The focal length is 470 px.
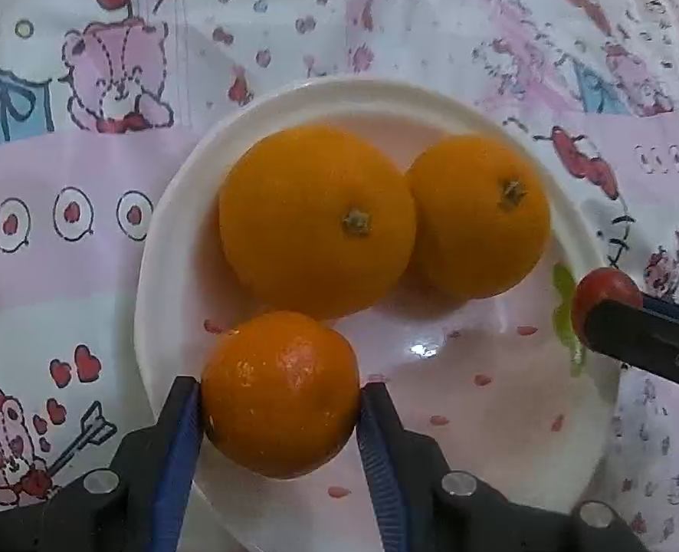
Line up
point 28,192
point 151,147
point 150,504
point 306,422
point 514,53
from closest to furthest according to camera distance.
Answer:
1. point 150,504
2. point 306,422
3. point 28,192
4. point 151,147
5. point 514,53

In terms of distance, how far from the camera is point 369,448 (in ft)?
0.350

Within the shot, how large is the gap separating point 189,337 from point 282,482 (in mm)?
56

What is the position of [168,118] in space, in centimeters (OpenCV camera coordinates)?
(-6.2, -5.9, 16.0)

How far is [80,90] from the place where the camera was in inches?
5.82

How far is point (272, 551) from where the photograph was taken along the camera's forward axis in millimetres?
119

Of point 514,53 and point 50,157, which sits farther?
point 514,53

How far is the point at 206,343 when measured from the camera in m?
0.147

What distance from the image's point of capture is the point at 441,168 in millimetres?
161

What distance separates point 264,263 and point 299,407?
0.048 meters

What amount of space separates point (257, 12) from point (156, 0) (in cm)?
4.4

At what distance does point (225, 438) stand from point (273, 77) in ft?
0.448

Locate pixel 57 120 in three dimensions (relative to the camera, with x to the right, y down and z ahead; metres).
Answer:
(-0.100, -0.057, 0.142)

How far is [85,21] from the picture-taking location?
154 mm

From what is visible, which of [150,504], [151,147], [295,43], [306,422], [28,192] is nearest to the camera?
[150,504]

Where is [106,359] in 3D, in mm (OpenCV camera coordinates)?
(-71, 26, 131)

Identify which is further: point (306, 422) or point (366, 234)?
point (366, 234)

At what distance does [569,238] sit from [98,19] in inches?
9.07

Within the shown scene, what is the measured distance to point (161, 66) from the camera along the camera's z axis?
6.37 inches

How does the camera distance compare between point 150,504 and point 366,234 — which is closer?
point 150,504

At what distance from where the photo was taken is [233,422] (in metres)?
0.104

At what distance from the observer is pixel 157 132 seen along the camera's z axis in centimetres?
15.8

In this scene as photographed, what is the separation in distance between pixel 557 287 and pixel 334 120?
0.126 meters
